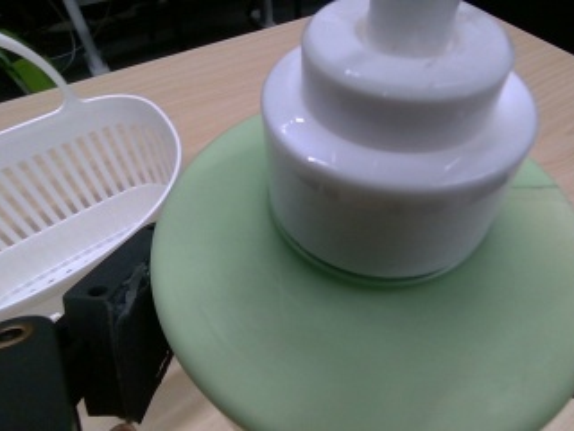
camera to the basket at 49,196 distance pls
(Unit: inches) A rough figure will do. 10 inches
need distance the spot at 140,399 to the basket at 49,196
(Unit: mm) 217 millimetres
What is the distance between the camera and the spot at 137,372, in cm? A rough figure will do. 7 centimetres
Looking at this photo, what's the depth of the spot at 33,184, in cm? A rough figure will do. 24 centimetres
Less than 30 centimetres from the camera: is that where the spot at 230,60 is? No
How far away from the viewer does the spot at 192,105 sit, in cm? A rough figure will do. 40 centimetres
